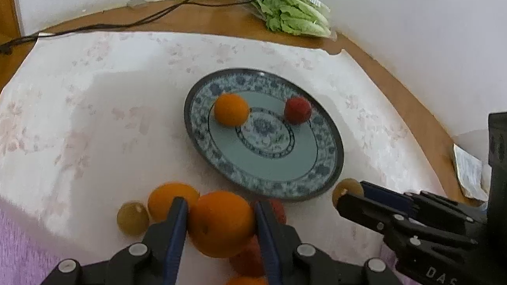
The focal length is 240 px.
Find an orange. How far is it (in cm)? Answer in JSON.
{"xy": [221, 220], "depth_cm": 10.4}
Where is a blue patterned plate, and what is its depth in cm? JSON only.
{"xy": [269, 156], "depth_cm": 22.8}
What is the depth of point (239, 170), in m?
0.208
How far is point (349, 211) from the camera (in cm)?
14.1
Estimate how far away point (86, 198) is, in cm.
16.4
